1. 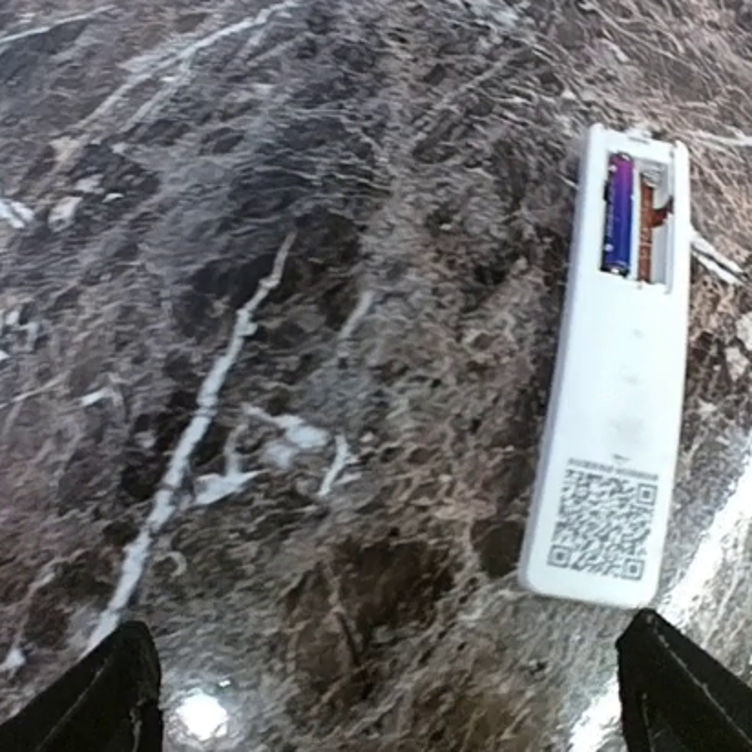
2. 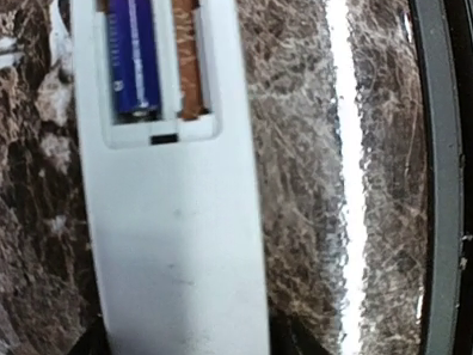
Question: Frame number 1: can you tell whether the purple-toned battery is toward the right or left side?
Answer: right

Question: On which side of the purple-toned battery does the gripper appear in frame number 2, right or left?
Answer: right

